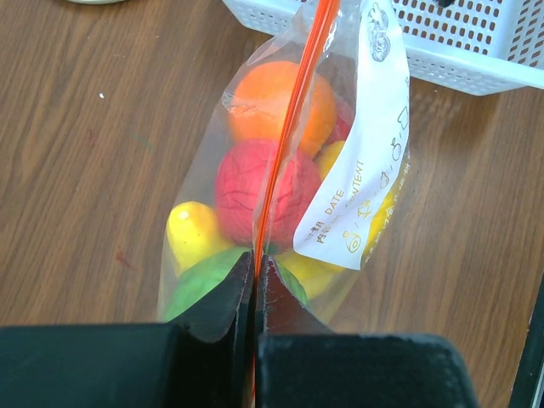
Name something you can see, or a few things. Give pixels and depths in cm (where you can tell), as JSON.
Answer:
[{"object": "orange zip strip", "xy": [289, 127]}, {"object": "zip-top bag", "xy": [205, 170], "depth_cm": 34.4}, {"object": "fake food", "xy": [239, 188], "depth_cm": 18.5}, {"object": "orange ball", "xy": [259, 94], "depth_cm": 20.3}]

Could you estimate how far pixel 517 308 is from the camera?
0.327 metres

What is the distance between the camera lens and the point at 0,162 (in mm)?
349

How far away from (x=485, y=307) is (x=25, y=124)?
0.517 metres

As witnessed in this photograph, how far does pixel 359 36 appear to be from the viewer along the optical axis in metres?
0.154

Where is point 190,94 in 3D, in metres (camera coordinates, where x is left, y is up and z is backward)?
(0.093, 0.120, -0.353)

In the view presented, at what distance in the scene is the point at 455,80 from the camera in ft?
0.989

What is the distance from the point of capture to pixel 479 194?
338 millimetres

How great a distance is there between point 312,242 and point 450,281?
24.0cm

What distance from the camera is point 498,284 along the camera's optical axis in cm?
32.9

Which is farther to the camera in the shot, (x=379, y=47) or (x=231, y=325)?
(x=379, y=47)

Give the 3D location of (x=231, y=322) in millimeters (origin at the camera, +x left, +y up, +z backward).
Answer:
(11, -27, -76)

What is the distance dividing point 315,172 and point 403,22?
272 mm

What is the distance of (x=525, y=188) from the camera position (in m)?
0.338

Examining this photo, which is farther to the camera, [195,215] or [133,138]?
[133,138]

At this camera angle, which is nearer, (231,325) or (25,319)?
(231,325)

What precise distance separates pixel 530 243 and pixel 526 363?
0.119 metres

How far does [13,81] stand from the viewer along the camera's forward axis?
1.174 feet
